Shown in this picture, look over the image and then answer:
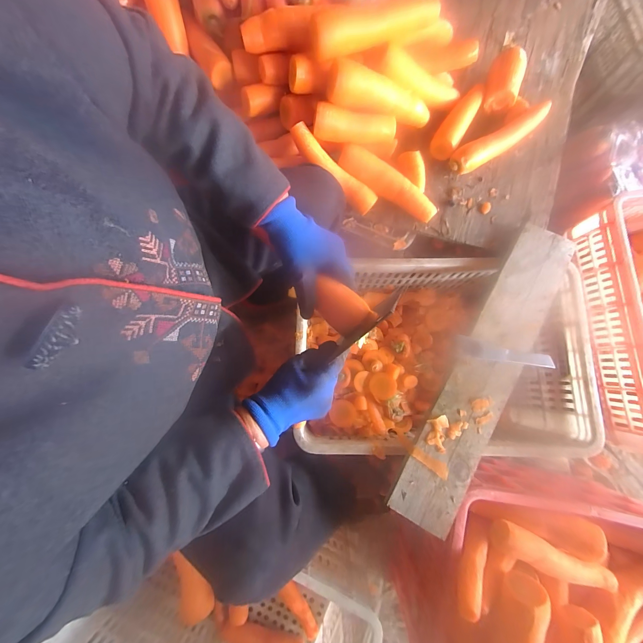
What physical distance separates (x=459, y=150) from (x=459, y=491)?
1.937 feet

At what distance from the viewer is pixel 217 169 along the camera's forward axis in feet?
0.97

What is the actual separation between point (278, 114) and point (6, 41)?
20.00 inches

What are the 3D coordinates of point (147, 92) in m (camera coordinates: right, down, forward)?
(-0.151, -0.199, 0.248)

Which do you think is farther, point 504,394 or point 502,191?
point 502,191

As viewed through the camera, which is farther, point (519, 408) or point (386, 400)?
point (519, 408)

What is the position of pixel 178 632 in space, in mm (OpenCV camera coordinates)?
(-308, 669, 617)

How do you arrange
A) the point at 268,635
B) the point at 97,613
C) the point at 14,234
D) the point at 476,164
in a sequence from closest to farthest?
1. the point at 14,234
2. the point at 476,164
3. the point at 97,613
4. the point at 268,635

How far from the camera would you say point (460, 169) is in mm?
544

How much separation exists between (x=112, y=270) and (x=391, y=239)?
47.5cm

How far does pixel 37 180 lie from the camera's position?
15.1cm

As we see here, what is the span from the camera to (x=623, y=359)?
558mm

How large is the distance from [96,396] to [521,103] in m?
0.82

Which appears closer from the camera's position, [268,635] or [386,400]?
[386,400]

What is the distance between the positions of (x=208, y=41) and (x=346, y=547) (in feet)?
3.32

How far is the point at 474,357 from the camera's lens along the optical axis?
48.1cm

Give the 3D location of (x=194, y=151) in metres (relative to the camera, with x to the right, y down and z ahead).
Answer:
(-0.127, -0.171, 0.288)

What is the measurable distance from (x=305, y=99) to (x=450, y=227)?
347 millimetres

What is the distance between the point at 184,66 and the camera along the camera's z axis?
0.28 meters

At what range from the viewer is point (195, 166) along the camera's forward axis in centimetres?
29.6

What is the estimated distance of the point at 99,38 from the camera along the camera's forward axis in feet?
0.66

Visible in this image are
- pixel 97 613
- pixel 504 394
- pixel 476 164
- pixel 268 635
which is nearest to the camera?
pixel 504 394

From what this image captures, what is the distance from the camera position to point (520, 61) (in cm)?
53.7
